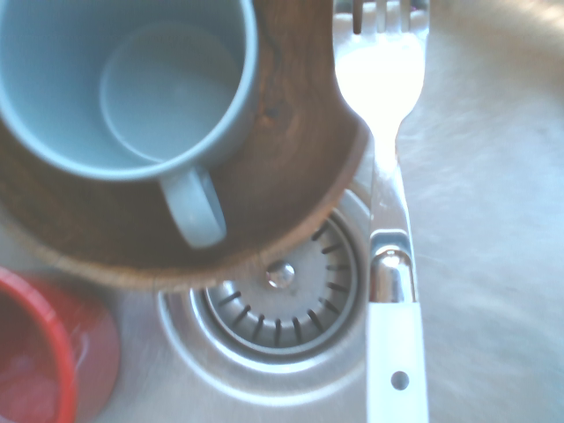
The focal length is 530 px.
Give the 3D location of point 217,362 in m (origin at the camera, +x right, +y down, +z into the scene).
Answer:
(-0.033, 0.077, 0.265)

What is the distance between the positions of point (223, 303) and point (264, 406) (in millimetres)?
53

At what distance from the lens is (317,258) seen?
0.27 m

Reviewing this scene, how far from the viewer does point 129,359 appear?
267mm

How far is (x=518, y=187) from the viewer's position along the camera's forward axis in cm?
26.1

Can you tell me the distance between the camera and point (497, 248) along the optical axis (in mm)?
261

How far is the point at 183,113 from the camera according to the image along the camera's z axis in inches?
9.96

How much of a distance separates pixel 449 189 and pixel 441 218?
1.5 cm

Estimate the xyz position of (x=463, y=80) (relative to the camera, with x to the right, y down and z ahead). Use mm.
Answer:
(89, -62, 266)

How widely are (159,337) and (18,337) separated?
0.227 ft

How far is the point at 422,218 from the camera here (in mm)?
265

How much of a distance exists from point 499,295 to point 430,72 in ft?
0.38

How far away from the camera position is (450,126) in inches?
10.48

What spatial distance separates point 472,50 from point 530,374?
159 mm

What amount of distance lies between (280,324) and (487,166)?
12.8 cm

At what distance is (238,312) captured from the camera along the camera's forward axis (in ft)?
0.88

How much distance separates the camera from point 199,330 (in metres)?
0.27

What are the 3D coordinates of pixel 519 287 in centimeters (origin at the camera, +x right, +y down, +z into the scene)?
(11.3, 3.9, 25.8)
